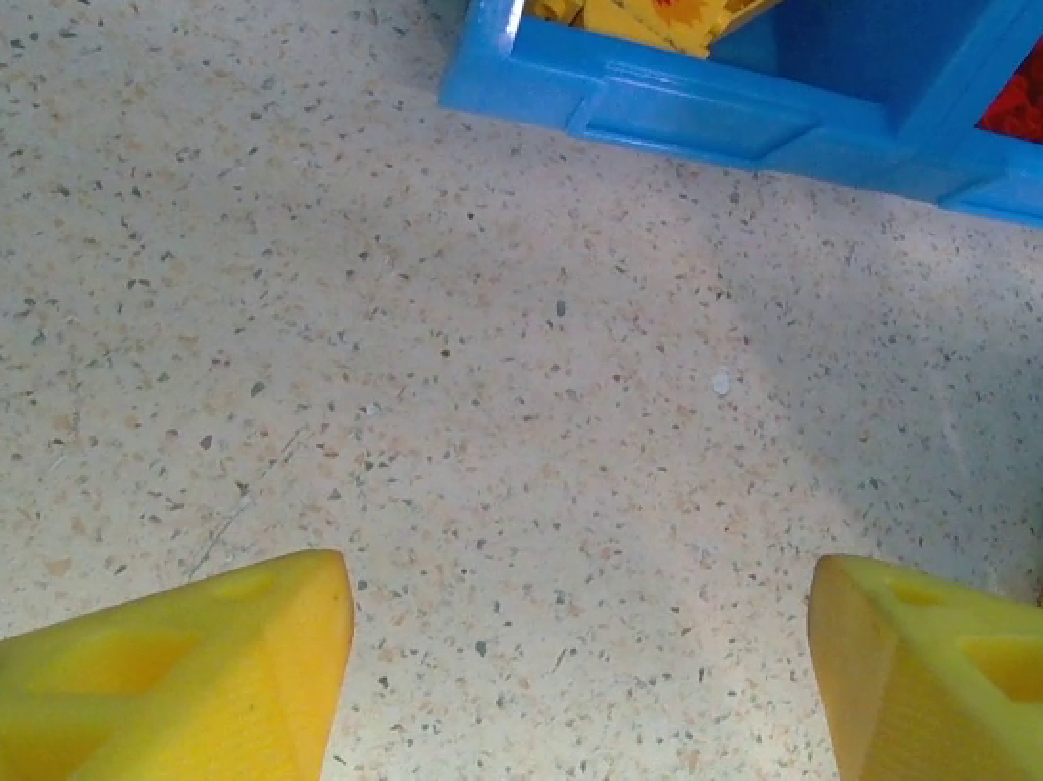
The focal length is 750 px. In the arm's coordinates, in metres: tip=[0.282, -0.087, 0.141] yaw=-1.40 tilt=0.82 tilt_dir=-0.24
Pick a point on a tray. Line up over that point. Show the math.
Tray: at (703, 111)
Spot straight below the gripper: (396, 551)
Error right in the image ~ 0.074 m
Error up in the image ~ 0.127 m
Image right, in the arm's axes = (cos(yaw), sin(yaw)) = (cos(-1.40), sin(-1.40)) = (0.170, -0.985)
Image up, in the arm's axes = (-sin(yaw), cos(yaw)) = (0.985, 0.170)
Move = error right * image right + error up * image up = 0.074 * (0.170, -0.985) + 0.127 * (0.985, 0.170) = (0.138, -0.051) m
Target = tip + move = (0.282, -0.087) + (0.138, -0.051) = (0.420, -0.138) m
Length of the move = sqrt(0.138**2 + (-0.051)**2) = 0.147 m
Lined up before moving (within 0.02 m)? 0.147 >= 0.02, so no
